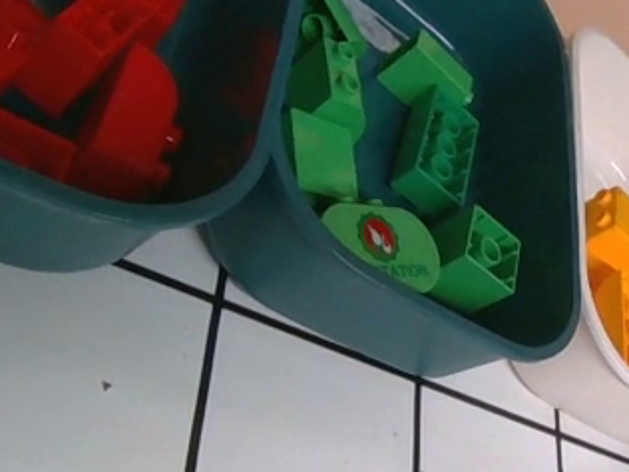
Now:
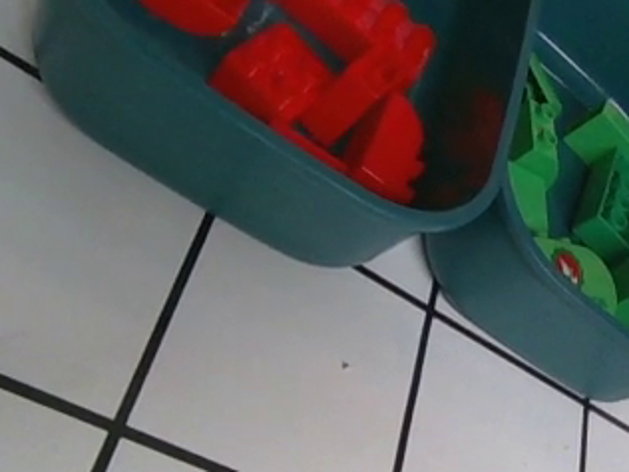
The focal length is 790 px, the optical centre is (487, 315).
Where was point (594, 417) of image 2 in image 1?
[428, 393]
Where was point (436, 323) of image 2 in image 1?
[228, 316]
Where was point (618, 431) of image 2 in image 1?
[456, 403]
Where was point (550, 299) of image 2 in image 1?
[350, 284]
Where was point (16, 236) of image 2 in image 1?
out of view
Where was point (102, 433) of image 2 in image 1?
out of view
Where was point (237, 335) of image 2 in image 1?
out of view
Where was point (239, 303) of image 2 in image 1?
out of view
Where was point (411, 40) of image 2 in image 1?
out of view
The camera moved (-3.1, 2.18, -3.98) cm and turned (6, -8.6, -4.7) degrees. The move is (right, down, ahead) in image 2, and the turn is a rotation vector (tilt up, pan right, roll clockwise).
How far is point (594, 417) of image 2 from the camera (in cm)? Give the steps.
Same point in image 1: (428, 393)
Lens distortion: small
Without the rotation = (428, 393) rotated by (-6, 8.6, 4.7) degrees = (537, 477)
Disparity in y = 477 − 417 = 60 px
Pixels from centre = 477 − 315 = 162 px
Depth = (focal length × move down − pixels from centre × move ahead) / disparity = (790 × 2.18 − 162 × (-3.98)) / 60 = (1722.2 − (-644.76)) / 60 = 2366.96 / 60 = 39.4 cm
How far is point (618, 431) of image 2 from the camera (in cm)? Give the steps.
Same point in image 1: (456, 403)
Lens distortion: small
Without the rotation = (456, 403) rotated by (-6, 8.6, 4.7) degrees = (565, 491)
Disparity in y = 491 − 431 = 60 px
Pixels from centre = 491 − 315 = 176 px
Depth = (focal length × move down − pixels from centre × move ahead) / disparity = (790 × 2.18 − 176 × (-3.98)) / 60 = (1722.2 − (-700.48)) / 60 = 2422.68 / 60 = 40.4 cm
